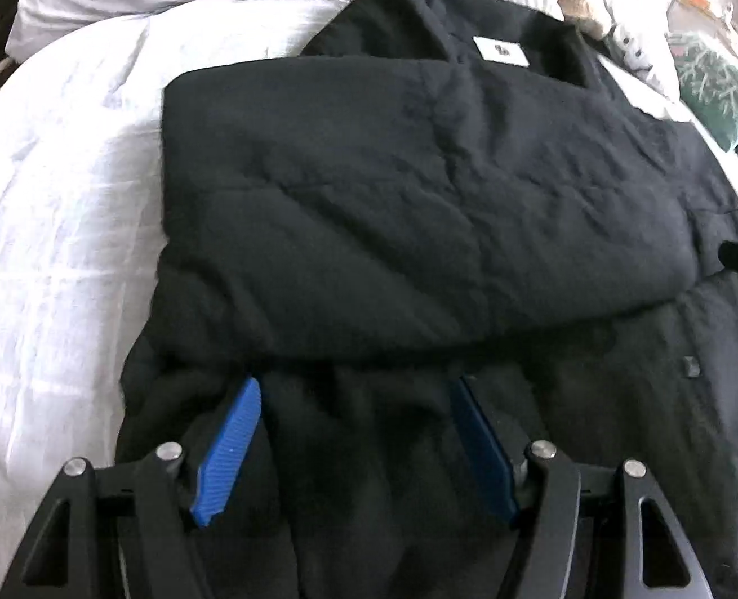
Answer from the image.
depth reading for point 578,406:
0.12 m.
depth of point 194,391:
0.11 m.
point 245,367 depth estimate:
0.12 m.
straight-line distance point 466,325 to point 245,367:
0.08 m.
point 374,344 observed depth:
0.12 m.
